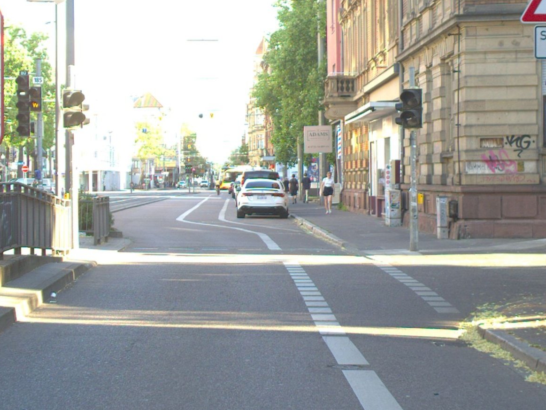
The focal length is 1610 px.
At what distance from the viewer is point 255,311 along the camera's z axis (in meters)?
17.8

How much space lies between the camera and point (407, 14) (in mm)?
48398

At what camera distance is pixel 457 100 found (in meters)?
38.1

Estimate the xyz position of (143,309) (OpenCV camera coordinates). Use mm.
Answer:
(-1447, 1164, 18021)

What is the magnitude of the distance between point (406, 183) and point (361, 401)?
1395 inches

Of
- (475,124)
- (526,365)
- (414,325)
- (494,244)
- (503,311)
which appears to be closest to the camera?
(526,365)

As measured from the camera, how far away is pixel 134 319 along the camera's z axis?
662 inches

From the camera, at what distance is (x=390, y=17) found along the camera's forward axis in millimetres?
54070

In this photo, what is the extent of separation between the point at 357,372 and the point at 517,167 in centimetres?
2189

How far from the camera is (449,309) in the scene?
18.4 metres

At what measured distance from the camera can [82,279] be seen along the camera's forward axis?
21.7 meters

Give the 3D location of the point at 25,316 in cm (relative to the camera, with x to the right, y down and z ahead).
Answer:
(-244, 109, 1588)

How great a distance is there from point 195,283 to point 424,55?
22.6 metres

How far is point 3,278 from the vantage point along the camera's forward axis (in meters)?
17.7

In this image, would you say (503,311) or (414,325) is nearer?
(414,325)

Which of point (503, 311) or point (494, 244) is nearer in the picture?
point (503, 311)

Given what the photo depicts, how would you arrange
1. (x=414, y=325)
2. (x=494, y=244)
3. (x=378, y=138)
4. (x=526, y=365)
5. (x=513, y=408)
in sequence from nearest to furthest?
(x=513, y=408) → (x=526, y=365) → (x=414, y=325) → (x=494, y=244) → (x=378, y=138)

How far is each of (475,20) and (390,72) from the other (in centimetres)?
2053

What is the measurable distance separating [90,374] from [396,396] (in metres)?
2.44

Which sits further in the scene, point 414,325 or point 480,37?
point 480,37

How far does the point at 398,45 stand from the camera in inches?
2017

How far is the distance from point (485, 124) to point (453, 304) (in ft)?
51.7

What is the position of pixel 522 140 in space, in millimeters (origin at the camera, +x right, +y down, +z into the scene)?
(5265, -1343, 34039)
